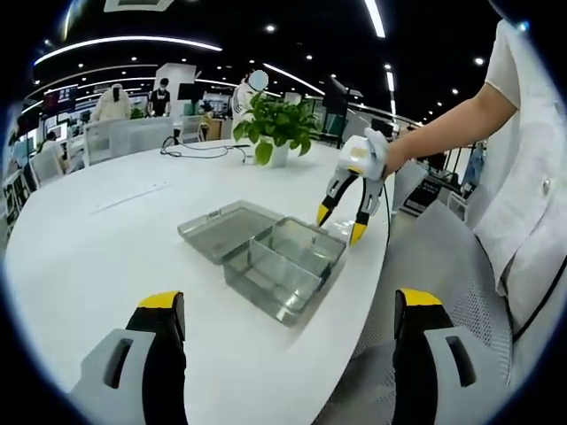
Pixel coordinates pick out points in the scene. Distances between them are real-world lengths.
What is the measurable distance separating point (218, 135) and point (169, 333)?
4878 millimetres

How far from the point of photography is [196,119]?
2500mm

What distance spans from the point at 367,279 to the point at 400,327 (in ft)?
0.771

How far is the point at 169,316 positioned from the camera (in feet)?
0.204

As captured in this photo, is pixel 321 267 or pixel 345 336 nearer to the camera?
pixel 345 336

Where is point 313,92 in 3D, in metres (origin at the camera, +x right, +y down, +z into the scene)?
(0.762, -3.588, 4.773)

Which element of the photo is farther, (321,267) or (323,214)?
(323,214)

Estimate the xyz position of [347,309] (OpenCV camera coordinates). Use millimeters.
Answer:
(83, 136, 224)

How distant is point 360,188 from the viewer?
2.402ft

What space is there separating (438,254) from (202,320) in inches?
13.47

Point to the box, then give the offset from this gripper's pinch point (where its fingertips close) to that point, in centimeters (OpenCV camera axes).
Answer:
[281,265], offset (-1.2, 1.3, 12.6)

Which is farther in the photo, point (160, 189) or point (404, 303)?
point (160, 189)

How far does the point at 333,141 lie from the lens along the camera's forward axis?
6.685 ft

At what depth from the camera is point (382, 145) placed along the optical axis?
231 millimetres

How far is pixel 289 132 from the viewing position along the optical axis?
672 mm

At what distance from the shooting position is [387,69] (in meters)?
2.876

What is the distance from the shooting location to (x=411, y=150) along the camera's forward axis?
0.958ft

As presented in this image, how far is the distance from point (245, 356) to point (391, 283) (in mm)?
253
